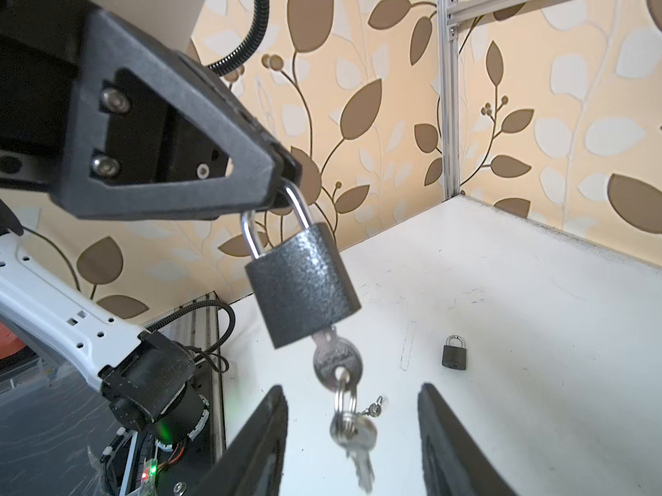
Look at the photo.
Of point x=519, y=384 and point x=294, y=296, nearest the camera position is point x=294, y=296.
Measured point to point, point x=253, y=146 and point x=363, y=163 are 67.0 centimeters apart.
The padlock at x=303, y=283 has a depth from the camera of 8.6 centimeters.
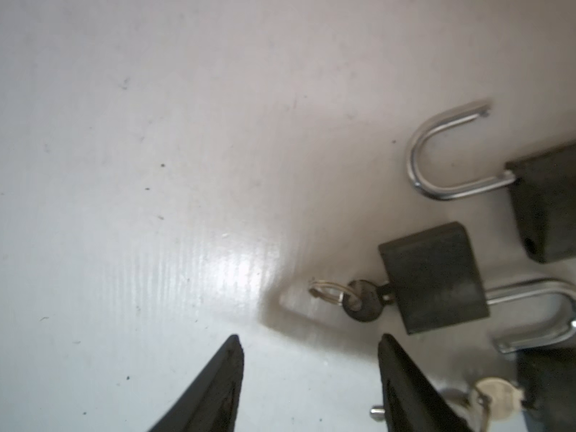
Of the small dark padlock at x=434, y=277 and the white tabletop at x=106, y=157, nearest the camera position is the small dark padlock.
Measured point to point, the pale key at x=495, y=396 and the white tabletop at x=106, y=157 are 18.7 centimeters apart.
The pale key at x=495, y=396 has a depth from the camera of 9.0 centimeters.
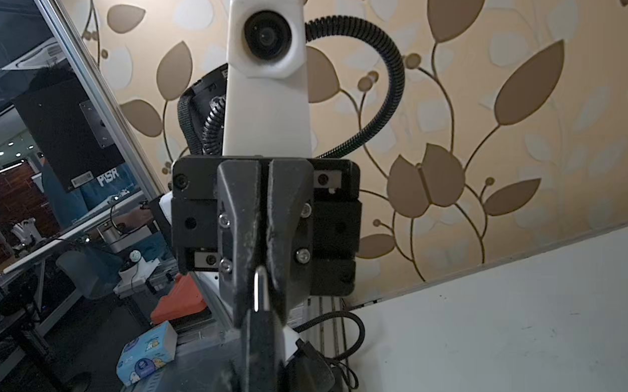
Of the key at x=258, y=290 and point x=587, y=383, nearest the camera position is the key at x=258, y=290.
Measured point to point, point x=587, y=383 and the key at x=258, y=290 are 57.1 centimeters apart.
Point x=378, y=186 has a depth from the camera of 74.9 centimeters.
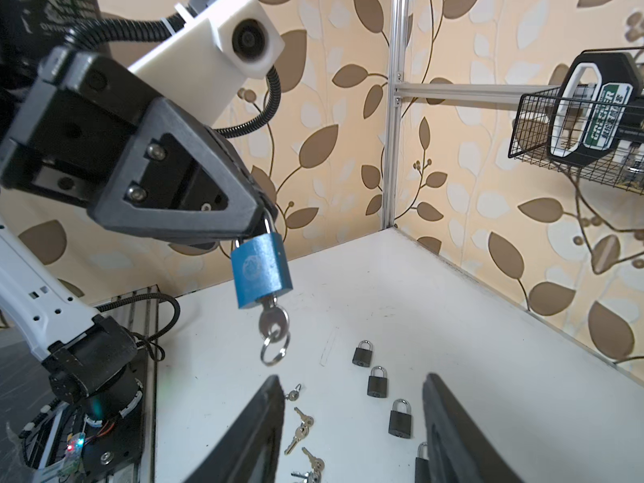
Of point x=52, y=453 and the blue padlock at x=262, y=270, nearest the camera position is the blue padlock at x=262, y=270.
Measured point to point, point x=165, y=258 and the blue padlock at x=262, y=270 are 71.7 centimeters apart.
The key at x=274, y=320 has a depth from the camera of 11.4 centimeters.
